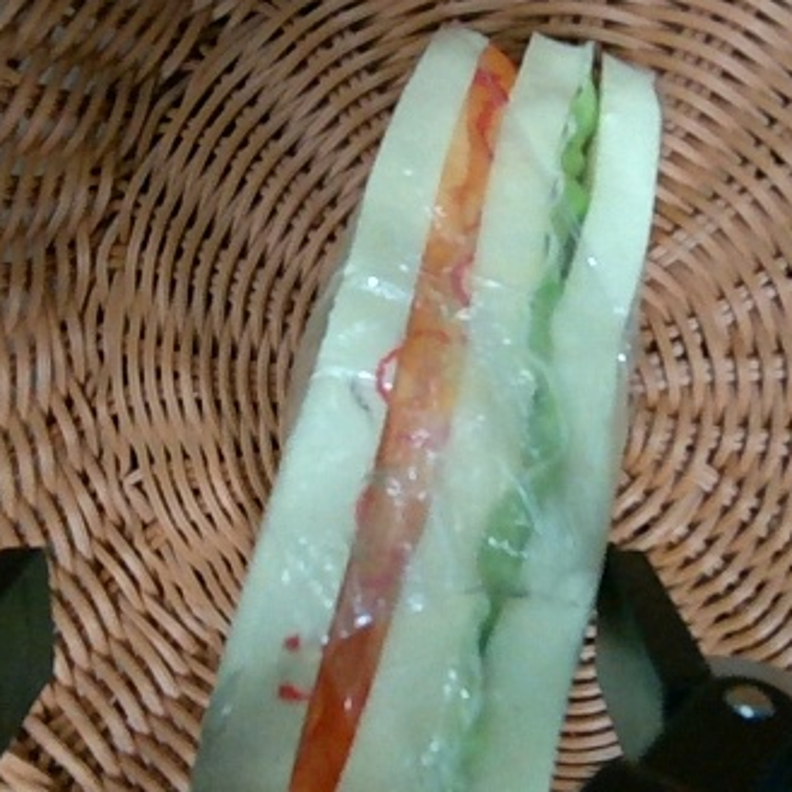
From the wrist camera view, is the sandwich at pixel (456, 470) on the gripper's left side? Yes or no?
No.
What is the full left/right, up/down, forward/back move of the jaws toward the basket at pixel (58, 280)? No need to be exact.
Should be 7 cm to the left, 4 cm up and 7 cm forward.
What's the range from the camera to the sandwich at pixel (456, 470)? No need to be exact.
Around 14 cm.
Vertically, in the tool's frame, how far is it from the tool tip's line to the sandwich at pixel (456, 470)? No need to be exact.
About 3 cm up.
